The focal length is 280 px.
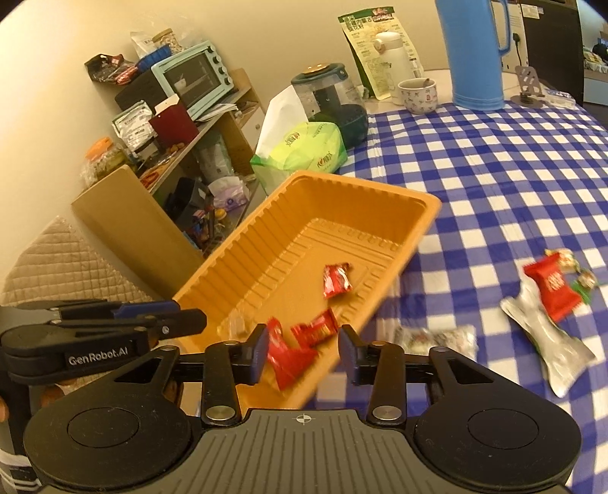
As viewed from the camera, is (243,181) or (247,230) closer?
(247,230)

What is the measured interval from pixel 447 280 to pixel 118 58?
140.7cm

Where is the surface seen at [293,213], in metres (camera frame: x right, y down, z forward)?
(-0.012, -0.069, 0.390)

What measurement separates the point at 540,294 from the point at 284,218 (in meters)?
0.33

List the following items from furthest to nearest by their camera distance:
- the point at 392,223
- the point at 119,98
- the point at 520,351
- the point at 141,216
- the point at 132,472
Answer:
the point at 119,98 > the point at 141,216 > the point at 392,223 > the point at 520,351 > the point at 132,472

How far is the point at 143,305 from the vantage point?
0.19m

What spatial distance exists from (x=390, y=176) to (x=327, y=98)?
17.6 cm

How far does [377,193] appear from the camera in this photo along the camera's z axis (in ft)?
1.01

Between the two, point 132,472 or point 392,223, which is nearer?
point 132,472

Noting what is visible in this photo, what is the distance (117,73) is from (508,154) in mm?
1323

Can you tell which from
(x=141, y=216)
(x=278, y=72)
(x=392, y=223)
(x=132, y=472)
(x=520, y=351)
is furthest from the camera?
(x=278, y=72)

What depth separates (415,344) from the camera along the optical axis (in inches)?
8.96

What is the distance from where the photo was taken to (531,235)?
0.26 metres

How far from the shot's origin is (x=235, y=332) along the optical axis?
322 millimetres

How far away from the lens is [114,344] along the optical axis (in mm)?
115

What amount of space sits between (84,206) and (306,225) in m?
0.82

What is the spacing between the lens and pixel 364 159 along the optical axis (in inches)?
18.16

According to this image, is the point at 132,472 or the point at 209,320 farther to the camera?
the point at 209,320

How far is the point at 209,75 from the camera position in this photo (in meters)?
1.04

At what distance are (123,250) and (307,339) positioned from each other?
2.988ft

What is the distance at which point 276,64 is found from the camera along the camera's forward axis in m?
1.10

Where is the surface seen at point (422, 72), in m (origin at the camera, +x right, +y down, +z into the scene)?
(0.340, -0.541, 0.623)

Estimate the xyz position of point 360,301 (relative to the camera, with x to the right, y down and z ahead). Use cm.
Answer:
(6.2, 4.1, 29.9)
